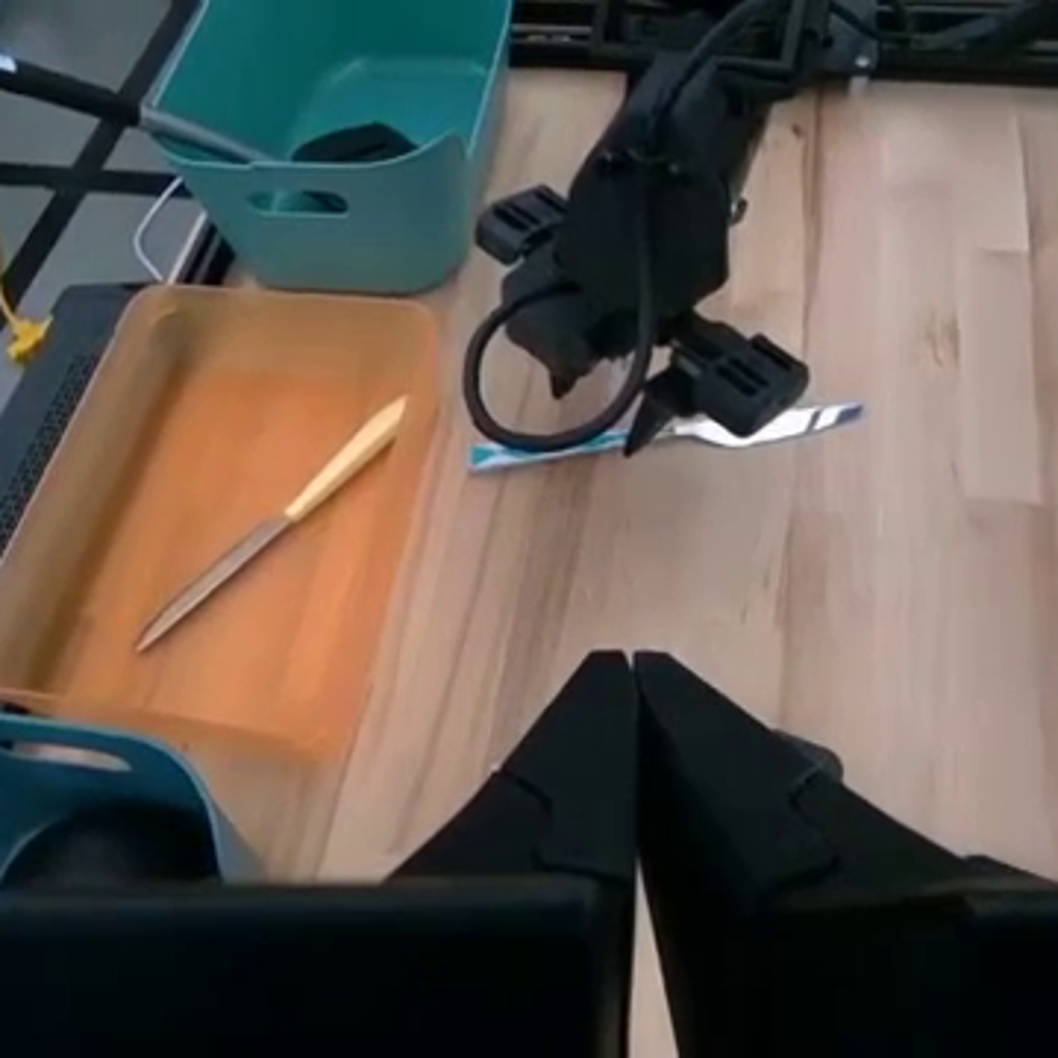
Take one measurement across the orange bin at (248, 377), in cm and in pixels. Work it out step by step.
True span ≈ 19.5 cm
Edge pixels: (52, 461), (401, 555)
Apparent span = √((401 − 52)² + (555 − 461)²) = 361 px
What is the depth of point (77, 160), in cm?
206.5
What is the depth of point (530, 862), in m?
0.061
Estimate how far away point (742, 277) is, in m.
0.609
